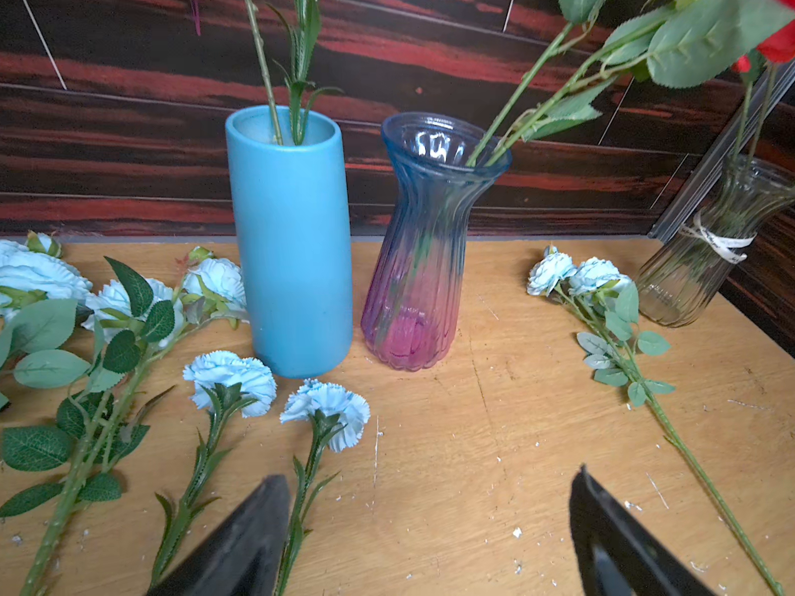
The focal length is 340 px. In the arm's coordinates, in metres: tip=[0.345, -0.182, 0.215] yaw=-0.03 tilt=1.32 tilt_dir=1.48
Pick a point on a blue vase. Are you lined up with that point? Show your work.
Blue vase: at (291, 243)
Spot straight below the gripper: below the picture
Offset right in the picture ≈ -0.082 m
Offset up in the picture ≈ 0.165 m
Picture right, in the arm's axes = (cos(yaw), sin(yaw)) = (cos(-0.03), sin(-0.03)) = (1.000, -0.030)
Picture up, in the arm's axes = (-sin(yaw), cos(yaw)) = (0.030, 1.000)
Move = offset right × picture right + offset up × picture up = -0.082 × (1.000, -0.030) + 0.165 × (0.030, 1.000) = (-0.077, 0.167) m
New position = tip + move = (0.345, -0.182) + (-0.077, 0.167) = (0.268, -0.015) m
Length of the move = √((-0.077)² + 0.167²) = 0.184 m
Lined up (within 0.02 m)? 0.184 ≥ 0.02, so no
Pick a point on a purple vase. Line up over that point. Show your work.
Purple vase: at (412, 284)
Spot straight below the gripper: below the picture
Offset right in the picture ≈ 0.012 m
Offset up in the picture ≈ 0.192 m
Picture right, in the arm's axes = (cos(yaw), sin(yaw)) = (cos(-0.03), sin(-0.03)) = (1.000, -0.030)
Picture up, in the arm's axes = (-sin(yaw), cos(yaw)) = (0.030, 1.000)
Move = offset right × picture right + offset up × picture up = 0.012 × (1.000, -0.030) + 0.192 × (0.030, 1.000) = (0.018, 0.192) m
New position = tip + move = (0.345, -0.182) + (0.018, 0.192) = (0.363, 0.010) m
Length of the move = √(0.018² + 0.192²) = 0.193 m
Lined up already (within 0.02 m)? 0.193 ≥ 0.02, so no
